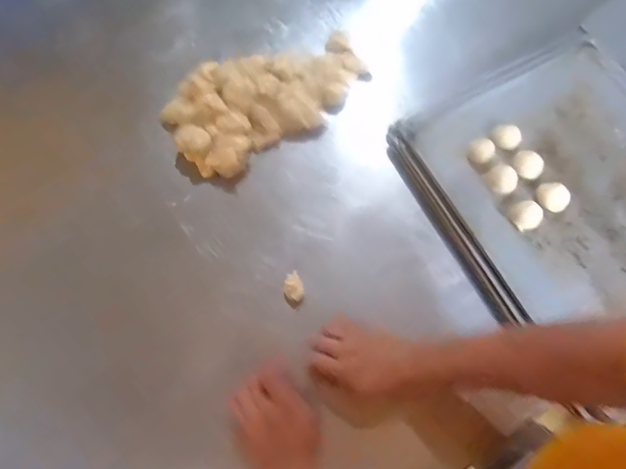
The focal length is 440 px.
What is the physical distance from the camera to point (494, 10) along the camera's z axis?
0.741m

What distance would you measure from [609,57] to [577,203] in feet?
0.878

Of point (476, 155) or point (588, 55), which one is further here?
point (588, 55)

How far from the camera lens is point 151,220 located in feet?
2.228

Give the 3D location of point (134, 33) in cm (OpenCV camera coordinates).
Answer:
(-31.2, -35.1, 76.4)

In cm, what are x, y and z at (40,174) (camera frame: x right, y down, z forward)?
(-42.5, -9.4, 68.2)

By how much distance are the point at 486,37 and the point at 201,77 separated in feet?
1.582

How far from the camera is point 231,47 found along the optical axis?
756 mm

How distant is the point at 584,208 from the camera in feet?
1.967

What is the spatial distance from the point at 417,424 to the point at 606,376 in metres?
0.292

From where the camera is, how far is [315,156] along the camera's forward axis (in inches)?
26.89

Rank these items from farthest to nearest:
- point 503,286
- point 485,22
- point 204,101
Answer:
1. point 485,22
2. point 204,101
3. point 503,286

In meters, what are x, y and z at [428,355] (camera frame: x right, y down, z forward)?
(0.132, 0.139, 0.503)

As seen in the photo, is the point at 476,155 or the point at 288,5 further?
the point at 288,5

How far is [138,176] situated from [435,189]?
453 millimetres

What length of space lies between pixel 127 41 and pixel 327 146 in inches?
15.65

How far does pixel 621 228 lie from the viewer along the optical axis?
597mm

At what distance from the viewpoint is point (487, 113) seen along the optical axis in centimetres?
65.0

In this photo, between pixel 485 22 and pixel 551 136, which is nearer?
pixel 551 136

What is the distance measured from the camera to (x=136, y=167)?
0.686 metres

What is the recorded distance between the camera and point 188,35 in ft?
2.516

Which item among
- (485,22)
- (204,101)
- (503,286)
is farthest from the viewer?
(485,22)

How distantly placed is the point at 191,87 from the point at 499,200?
475mm
